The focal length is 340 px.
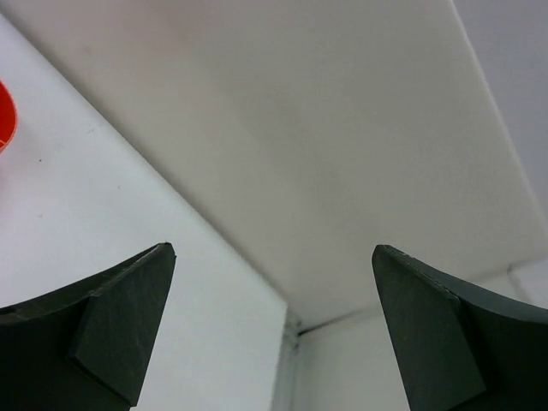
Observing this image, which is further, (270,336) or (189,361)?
(270,336)

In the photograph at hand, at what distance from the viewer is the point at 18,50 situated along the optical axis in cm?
48.8

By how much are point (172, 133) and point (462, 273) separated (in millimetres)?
585

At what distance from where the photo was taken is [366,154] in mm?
526

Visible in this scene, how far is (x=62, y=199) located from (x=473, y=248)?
659mm

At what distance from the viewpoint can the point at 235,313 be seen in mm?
628

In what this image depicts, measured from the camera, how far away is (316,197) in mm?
588

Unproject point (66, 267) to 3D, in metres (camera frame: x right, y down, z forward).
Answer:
(-0.255, 0.079, 0.417)

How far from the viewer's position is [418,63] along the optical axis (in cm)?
43.9

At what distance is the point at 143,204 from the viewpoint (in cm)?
56.0

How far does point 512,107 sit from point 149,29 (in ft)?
1.740

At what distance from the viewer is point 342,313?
0.747 metres

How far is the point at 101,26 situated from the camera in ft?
1.615

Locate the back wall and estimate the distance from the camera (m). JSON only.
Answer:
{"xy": [282, 128], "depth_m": 0.528}

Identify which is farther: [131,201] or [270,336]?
[270,336]

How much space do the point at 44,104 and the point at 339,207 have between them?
48.7cm

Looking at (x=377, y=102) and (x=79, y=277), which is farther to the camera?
(x=377, y=102)

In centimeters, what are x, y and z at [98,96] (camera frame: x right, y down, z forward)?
(-28.7, -18.0, 55.8)
